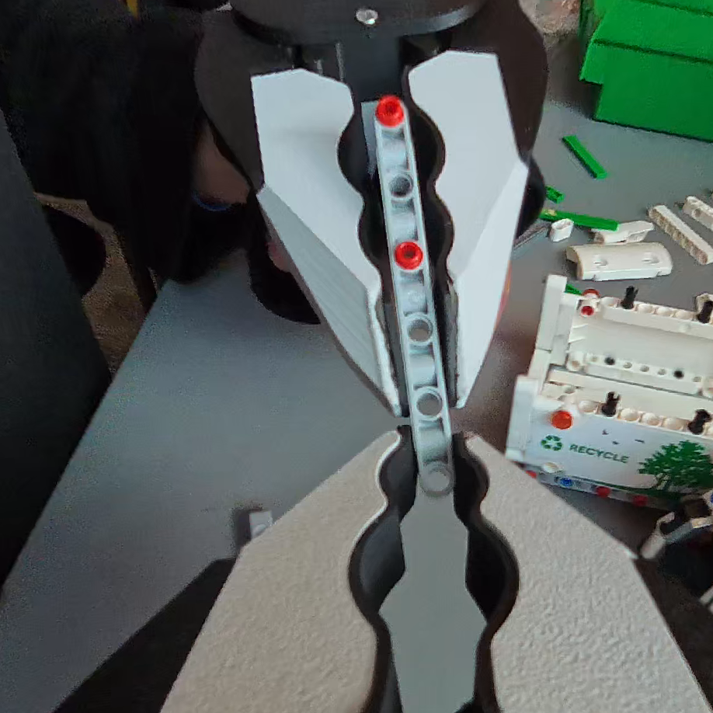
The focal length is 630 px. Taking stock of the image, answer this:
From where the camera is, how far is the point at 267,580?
0.289 feet

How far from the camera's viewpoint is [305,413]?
29.0 centimetres

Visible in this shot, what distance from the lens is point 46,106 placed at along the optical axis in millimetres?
322

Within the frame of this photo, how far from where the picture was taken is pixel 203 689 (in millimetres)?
70

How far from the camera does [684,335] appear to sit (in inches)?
10.54

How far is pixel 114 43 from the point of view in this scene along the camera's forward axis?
1.019ft

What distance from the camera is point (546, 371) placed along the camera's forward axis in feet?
0.968

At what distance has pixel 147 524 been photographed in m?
0.249

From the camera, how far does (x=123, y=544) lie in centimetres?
24.3
